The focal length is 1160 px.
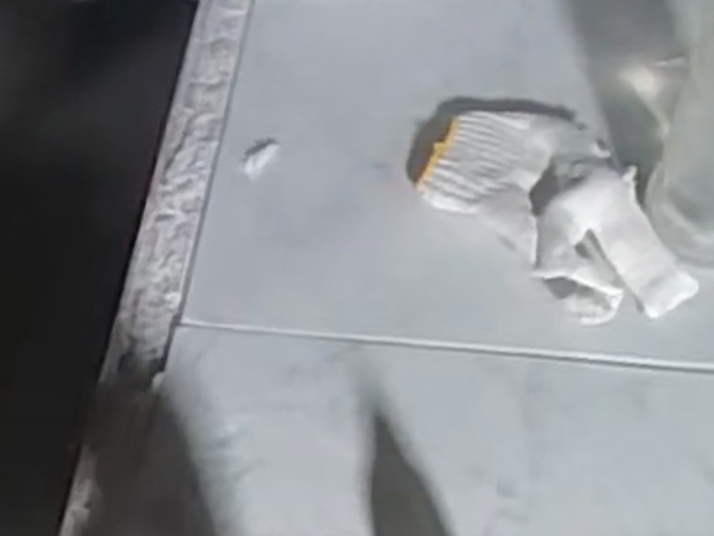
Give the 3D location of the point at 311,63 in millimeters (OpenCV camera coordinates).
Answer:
(-27, -120, 670)

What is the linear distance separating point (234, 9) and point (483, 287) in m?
0.260

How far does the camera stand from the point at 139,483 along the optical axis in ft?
1.712

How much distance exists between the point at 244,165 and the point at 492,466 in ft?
0.688

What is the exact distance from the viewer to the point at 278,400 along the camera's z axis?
54.7cm

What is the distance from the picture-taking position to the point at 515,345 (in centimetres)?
56.4

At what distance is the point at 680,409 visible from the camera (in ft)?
1.793

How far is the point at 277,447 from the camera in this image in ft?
1.740

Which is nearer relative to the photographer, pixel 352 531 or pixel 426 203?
pixel 352 531

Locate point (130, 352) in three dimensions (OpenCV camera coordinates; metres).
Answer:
(-0.111, 0.041, 0.570)

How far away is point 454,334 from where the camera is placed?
1.860 feet

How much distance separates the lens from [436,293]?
1.897ft

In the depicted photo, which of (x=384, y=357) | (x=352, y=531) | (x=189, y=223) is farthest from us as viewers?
(x=189, y=223)

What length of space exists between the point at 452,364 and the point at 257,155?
16.1cm

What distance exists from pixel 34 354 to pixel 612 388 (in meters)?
1.478

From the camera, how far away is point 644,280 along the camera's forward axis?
1.870ft

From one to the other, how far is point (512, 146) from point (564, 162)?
0.030m

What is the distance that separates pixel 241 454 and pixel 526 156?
0.216 m

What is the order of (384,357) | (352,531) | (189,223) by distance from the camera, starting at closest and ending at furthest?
(352,531), (384,357), (189,223)

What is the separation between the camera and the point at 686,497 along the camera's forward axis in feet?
1.715

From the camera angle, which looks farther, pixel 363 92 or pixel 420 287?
pixel 363 92

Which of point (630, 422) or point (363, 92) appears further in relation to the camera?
point (363, 92)

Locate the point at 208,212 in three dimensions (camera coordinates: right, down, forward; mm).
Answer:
(-79, -30, 616)
